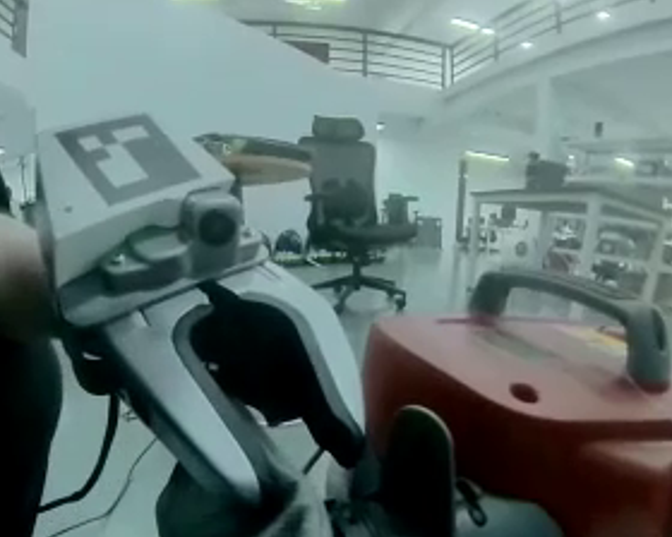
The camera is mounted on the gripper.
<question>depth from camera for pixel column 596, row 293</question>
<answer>0.18 m</answer>
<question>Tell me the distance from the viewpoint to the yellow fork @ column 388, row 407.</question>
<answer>not found</answer>
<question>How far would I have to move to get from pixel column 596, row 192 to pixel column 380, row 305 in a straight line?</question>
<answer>1.41 m</answer>
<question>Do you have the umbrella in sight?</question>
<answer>no</answer>
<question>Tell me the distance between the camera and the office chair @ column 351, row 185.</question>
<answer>2.52 m</answer>
